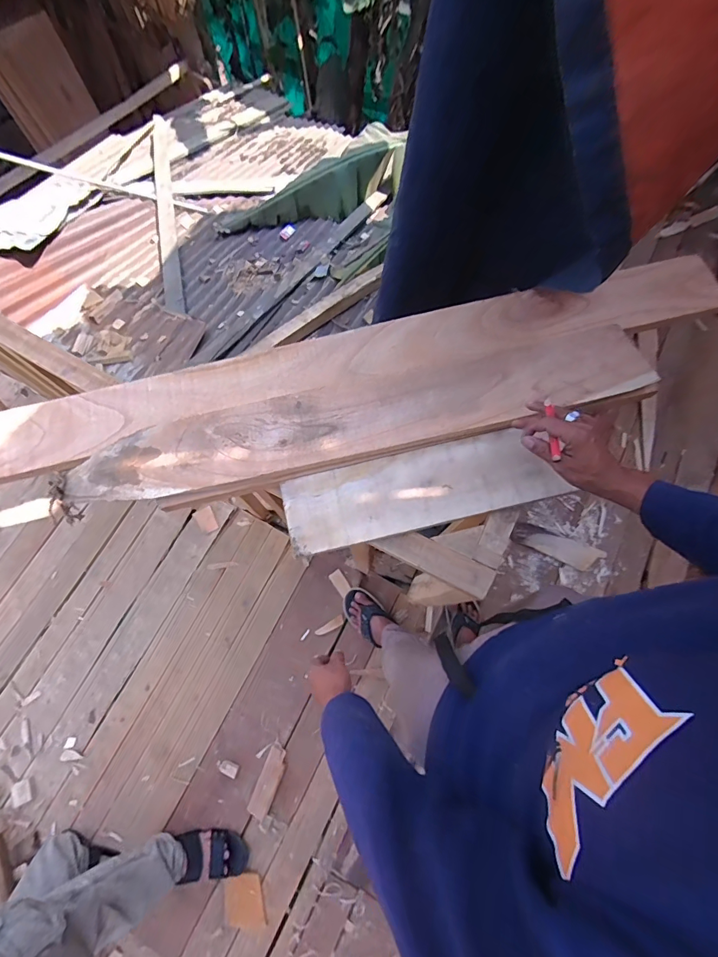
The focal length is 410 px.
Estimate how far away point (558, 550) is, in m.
1.370
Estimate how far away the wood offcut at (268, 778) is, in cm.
119.0
